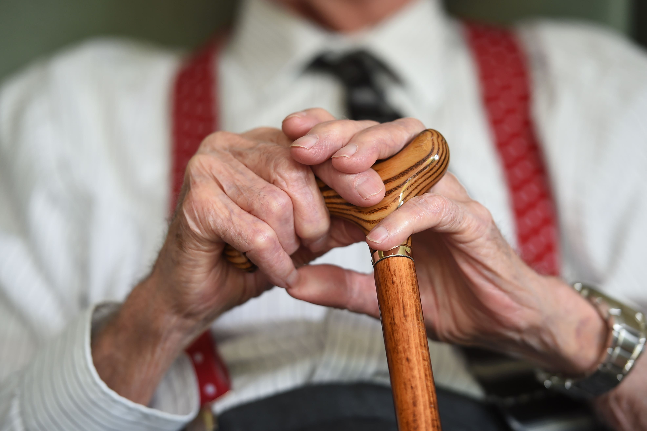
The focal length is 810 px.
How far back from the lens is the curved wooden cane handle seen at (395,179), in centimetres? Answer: 40.9 cm, roughly.
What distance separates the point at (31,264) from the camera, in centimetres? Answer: Depth: 61.6 cm.
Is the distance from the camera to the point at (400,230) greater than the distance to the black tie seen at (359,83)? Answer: no
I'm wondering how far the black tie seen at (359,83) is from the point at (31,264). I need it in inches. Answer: approx 11.6 in
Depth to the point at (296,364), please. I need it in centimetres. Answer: The point at (296,364) sits about 55.6 cm away.
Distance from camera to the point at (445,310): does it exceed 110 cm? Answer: no
